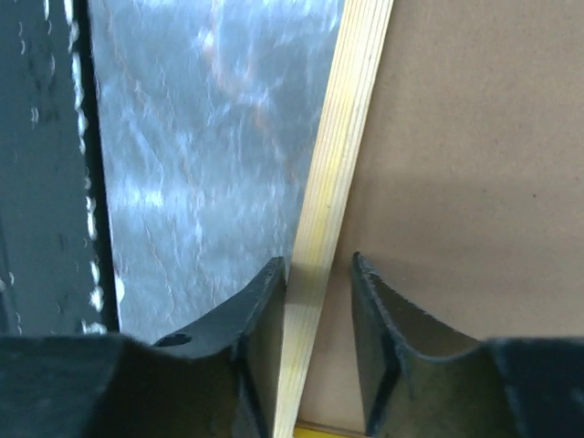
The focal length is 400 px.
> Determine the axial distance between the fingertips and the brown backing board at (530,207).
The brown backing board at (530,207) is 0.6 inches ahead.
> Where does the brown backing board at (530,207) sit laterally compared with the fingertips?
3.1 inches right, roughly.
